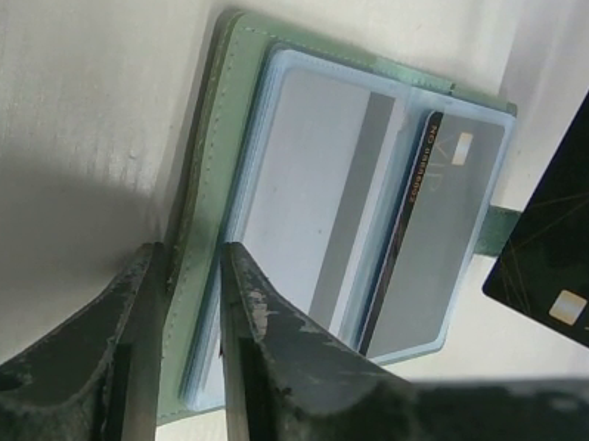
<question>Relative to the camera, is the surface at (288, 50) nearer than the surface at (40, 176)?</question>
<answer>No.</answer>
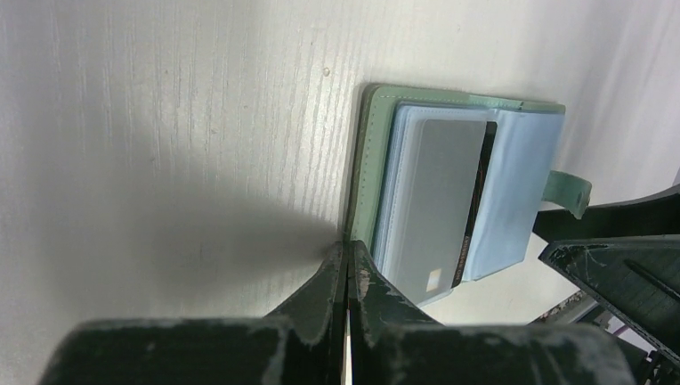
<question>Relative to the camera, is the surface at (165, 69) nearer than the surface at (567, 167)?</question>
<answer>Yes.</answer>
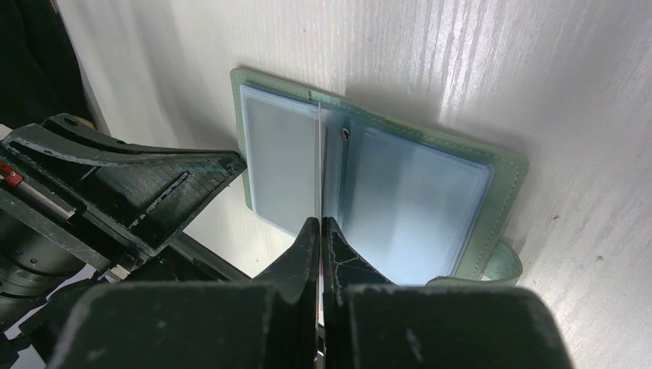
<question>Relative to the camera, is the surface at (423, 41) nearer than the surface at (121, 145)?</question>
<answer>Yes.</answer>
